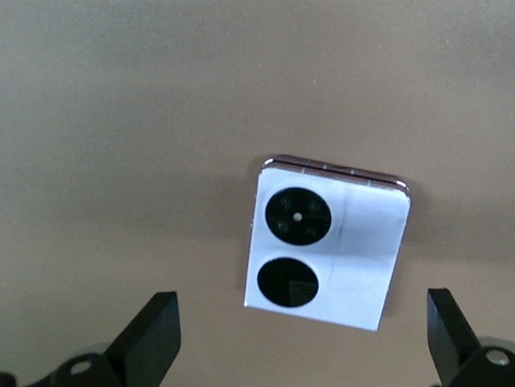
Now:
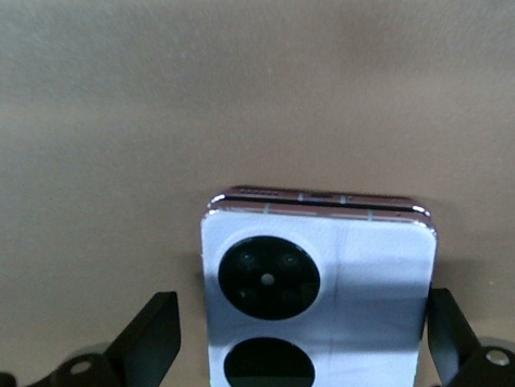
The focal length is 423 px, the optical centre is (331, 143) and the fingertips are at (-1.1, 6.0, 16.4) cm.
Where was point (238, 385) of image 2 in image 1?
[265, 290]
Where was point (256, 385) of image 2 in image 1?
[277, 291]
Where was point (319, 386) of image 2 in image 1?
[320, 298]
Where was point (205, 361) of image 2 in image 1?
[242, 273]
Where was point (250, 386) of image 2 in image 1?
[273, 292]
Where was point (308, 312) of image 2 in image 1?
[320, 243]
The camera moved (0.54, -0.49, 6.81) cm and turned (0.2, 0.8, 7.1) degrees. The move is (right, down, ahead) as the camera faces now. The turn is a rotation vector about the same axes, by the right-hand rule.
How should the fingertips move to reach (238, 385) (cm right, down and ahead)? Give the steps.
Match in image 1: (265, 290)
Lens distortion: small
With the camera's turn undone = (265, 290) rotated by (-0.2, -0.8, -7.1) degrees = (278, 299)
Disparity in y = 299 - 385 = -86 px
Pixels from centre = 299 - 143 = 156 px
Depth = (focal length × move down - pixels from centre × move ahead) / disparity = (423 × (-0.49) - 156 × 6.81) / (-86) = (-207.27 - 1062.36) / (-86) = -1269.63 / (-86) = 14.8 cm
Right of the camera = (x - centre x) × depth / focal length = (238 - 331) × 14.8 / 423 = -3.3 cm
Down from the camera = (y - centre y) × depth / focal length = (385 - 143) × 14.8 / 423 = 8.5 cm
Offset = (right, down, depth) - fingertips = (-3.3, 8.5, 14.8) - (-1.1, 6.0, 16.4) = (-2.2, 2.5, -1.6) cm
Between the fingers? no
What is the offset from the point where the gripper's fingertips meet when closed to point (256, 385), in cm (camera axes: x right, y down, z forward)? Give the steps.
Match in image 1: (277, 291)
Lens distortion: small
With the camera's turn undone = (277, 291) rotated by (-0.2, -0.8, -7.1) degrees = (290, 299)
Disparity in y = 299 - 385 = -86 px
Pixels from centre = 299 - 143 = 156 px
Depth = (focal length × move down - pixels from centre × move ahead) / disparity = (423 × (-0.49) - 156 × 6.81) / (-86) = (-207.27 - 1062.36) / (-86) = -1269.63 / (-86) = 14.8 cm
Right of the camera ≈ -2.7 cm
Down from the camera ≈ 8.6 cm
Offset = (right, down, depth) - fingertips = (-2.7, 8.6, 14.8) - (-1.1, 6.0, 16.4) = (-1.6, 2.6, -1.6) cm
Between the fingers? no
